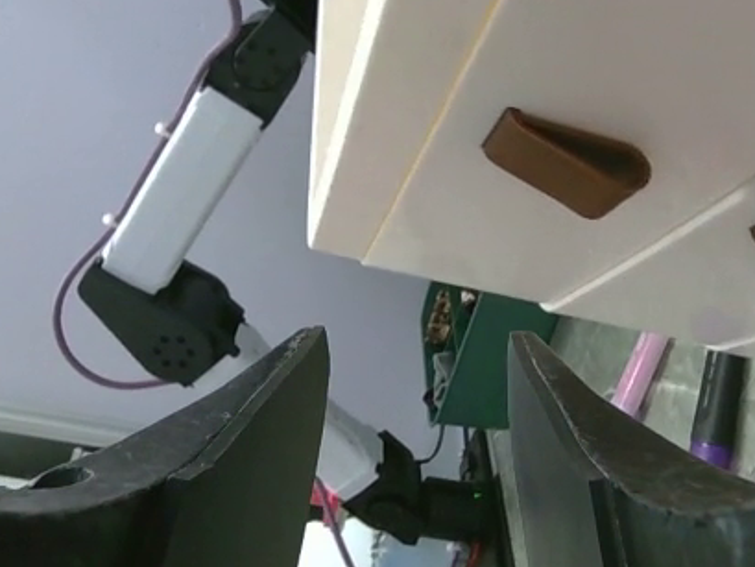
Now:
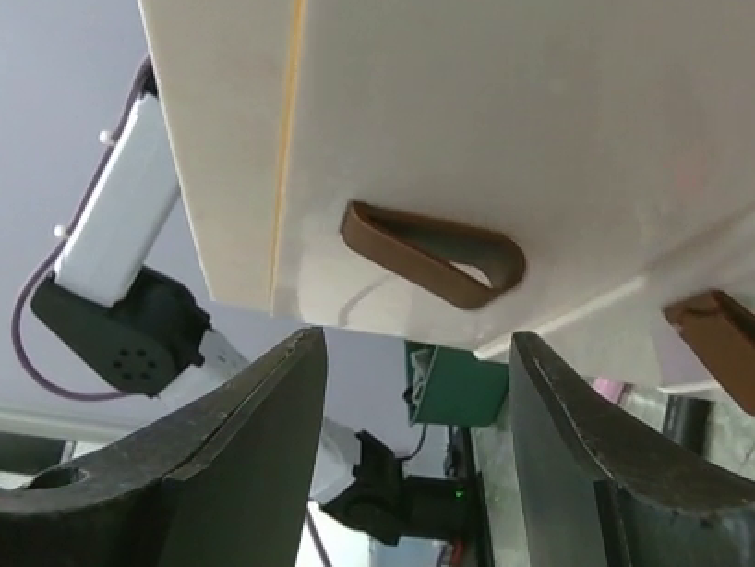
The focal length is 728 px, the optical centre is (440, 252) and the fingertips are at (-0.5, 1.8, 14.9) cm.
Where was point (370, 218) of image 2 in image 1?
[525, 124]
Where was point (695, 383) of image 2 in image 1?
[750, 333]
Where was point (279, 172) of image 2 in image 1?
[457, 74]
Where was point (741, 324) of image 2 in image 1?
out of view
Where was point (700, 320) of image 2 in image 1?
out of view
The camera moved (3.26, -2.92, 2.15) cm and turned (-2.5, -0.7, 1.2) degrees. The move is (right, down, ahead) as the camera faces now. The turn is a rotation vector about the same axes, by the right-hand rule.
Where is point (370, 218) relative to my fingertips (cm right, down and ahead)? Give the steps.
In image 1: (525, 124)
Lens distortion: small
Without the rotation = (525, 124) rotated by (2.5, 0.7, -1.2) degrees = (532, 89)
Shift in x = 532 - 370 = 162 px
Pixels from centre = 532 - 440 = 92 px
Depth = (focal length × move right - pixels from centre × move ahead) / shift = (728 × 3.26 - 92 × 2.15) / 162 = (2373.28 - 197.8) / 162 = 2175.48 / 162 = 13.4 cm
Right of the camera = (x - centre x) × depth / focal length = (370 - 440) × 13.4 / 728 = -1.3 cm
Down from the camera = (y - centre y) × depth / focal length = (218 - 252) × 13.4 / 728 = -0.6 cm
Offset = (right, down, depth) - fingertips = (-1.3, -0.6, 13.4) - (-0.5, 1.8, 14.9) = (-0.8, -2.4, -1.5) cm
Between the fingers? no
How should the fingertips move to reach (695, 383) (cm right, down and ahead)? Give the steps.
In image 1: (750, 333)
Lens distortion: small
Without the rotation = (750, 333) rotated by (2.5, 0.7, -1.2) degrees = (761, 295)
Shift in y = 295 - 383 = -88 px
Pixels from centre = 295 - 252 = 43 px
Depth = (focal length × move down - pixels from centre × move ahead) / shift = (728 × (-2.92) - 43 × 2.15) / (-88) = (-2125.76 - 92.45) / (-88) = -2218.21 / (-88) = 25.2 cm
Right of the camera = (x - centre x) × depth / focal length = (695 - 440) × 25.2 / 728 = 8.8 cm
Down from the camera = (y - centre y) × depth / focal length = (383 - 252) × 25.2 / 728 = 4.5 cm
Offset = (right, down, depth) - fingertips = (8.8, 4.5, 25.2) - (-0.5, 1.8, 14.9) = (9.3, 2.7, 10.3) cm
Between the fingers? no
